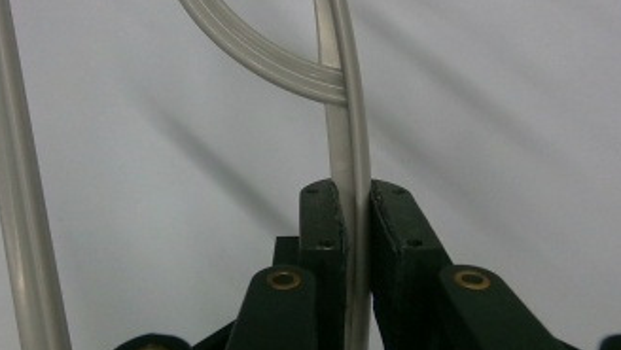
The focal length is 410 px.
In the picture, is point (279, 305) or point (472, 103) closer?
point (279, 305)

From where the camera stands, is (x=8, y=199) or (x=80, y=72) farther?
(x=80, y=72)

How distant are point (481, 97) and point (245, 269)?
140mm

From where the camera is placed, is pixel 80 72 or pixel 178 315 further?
pixel 80 72

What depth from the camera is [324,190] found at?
0.094 meters

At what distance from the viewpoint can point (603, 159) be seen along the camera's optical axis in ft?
0.640

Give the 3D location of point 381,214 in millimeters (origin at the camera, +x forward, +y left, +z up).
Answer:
(86, -15, -8)

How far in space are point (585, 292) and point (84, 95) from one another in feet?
0.780

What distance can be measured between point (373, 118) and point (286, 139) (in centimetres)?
4.3

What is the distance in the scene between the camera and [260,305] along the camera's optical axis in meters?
0.063

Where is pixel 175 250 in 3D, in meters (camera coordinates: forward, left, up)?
(0.167, 0.055, -0.031)

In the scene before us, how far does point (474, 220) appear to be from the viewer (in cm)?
18.0

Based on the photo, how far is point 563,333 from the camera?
0.165 metres

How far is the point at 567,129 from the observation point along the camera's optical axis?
0.655 feet

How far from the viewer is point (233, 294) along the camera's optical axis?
0.162m

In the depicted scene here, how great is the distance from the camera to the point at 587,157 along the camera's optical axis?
0.195 meters

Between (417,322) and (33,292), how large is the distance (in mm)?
79

